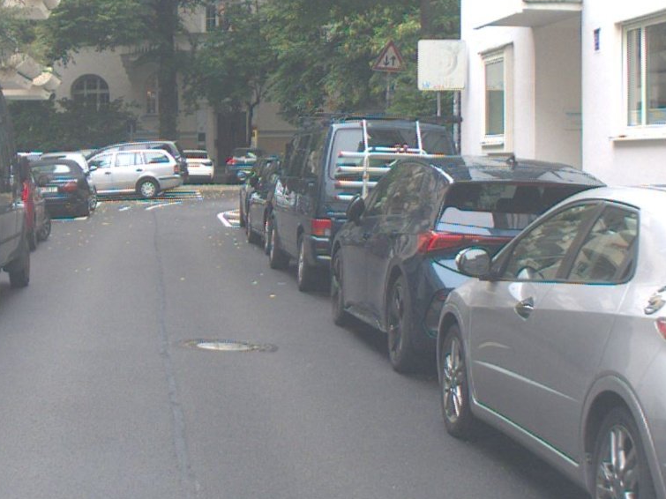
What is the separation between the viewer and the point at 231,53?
5857cm

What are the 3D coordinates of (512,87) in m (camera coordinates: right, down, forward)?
(2.75, -2.40, 22.38)

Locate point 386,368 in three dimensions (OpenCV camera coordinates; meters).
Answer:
(0.39, 0.83, 10.74)

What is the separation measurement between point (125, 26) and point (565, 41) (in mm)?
38420

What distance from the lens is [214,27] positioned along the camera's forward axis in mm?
59246

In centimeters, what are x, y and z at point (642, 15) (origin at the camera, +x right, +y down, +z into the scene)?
(360, -261, 1701)

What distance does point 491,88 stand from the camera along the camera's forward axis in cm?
2424

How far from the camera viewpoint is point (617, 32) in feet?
58.4

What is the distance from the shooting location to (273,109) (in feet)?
224

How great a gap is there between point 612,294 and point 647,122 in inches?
447

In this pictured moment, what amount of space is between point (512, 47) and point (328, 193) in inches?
298

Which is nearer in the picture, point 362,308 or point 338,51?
point 362,308

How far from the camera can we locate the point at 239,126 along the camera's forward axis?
62094mm

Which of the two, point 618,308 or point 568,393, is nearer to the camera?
point 618,308

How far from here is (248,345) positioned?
1174 cm

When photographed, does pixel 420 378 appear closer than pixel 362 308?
Yes

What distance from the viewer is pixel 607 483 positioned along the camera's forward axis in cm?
613

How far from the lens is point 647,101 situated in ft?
56.4

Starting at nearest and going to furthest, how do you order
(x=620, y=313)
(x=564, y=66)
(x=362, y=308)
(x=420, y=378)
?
1. (x=620, y=313)
2. (x=420, y=378)
3. (x=362, y=308)
4. (x=564, y=66)

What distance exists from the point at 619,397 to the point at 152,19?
66935 millimetres

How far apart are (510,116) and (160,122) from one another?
163ft

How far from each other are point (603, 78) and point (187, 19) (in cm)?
5257

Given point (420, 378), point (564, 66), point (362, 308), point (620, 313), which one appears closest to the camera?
point (620, 313)
